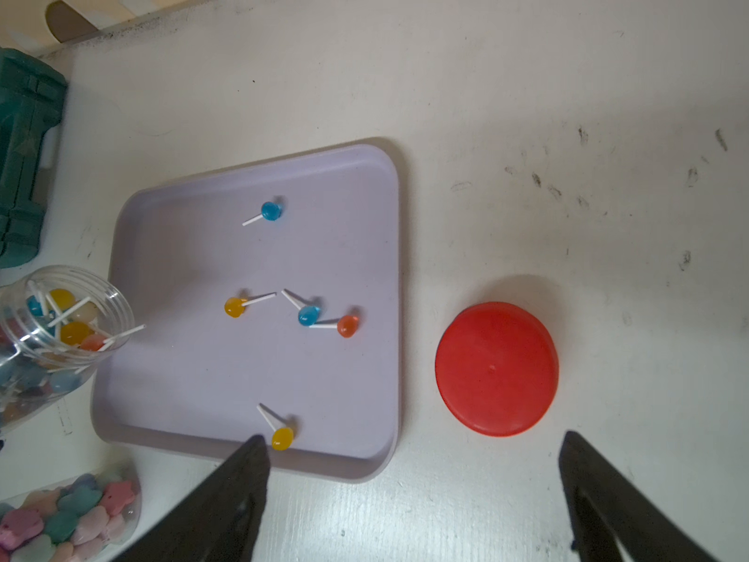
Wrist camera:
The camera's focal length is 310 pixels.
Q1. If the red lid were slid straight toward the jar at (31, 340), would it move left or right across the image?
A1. Left

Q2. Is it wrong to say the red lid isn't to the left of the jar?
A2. No

